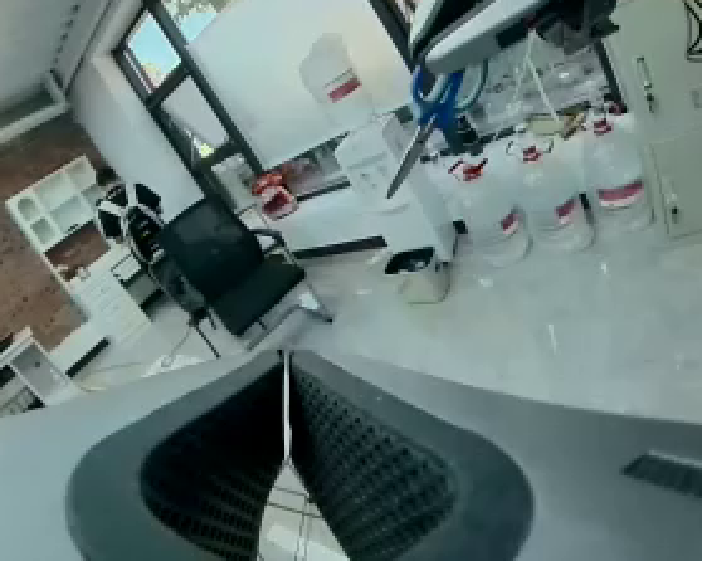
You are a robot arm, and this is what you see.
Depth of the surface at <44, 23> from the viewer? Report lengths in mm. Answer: 1989 millimetres, roughly.
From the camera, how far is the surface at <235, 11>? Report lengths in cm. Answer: It's 214.6 centimetres away.
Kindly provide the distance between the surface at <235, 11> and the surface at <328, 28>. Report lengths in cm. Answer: Just about 77.5 centimetres.
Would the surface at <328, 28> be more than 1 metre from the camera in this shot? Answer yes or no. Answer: yes
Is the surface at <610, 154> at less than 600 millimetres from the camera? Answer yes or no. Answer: no
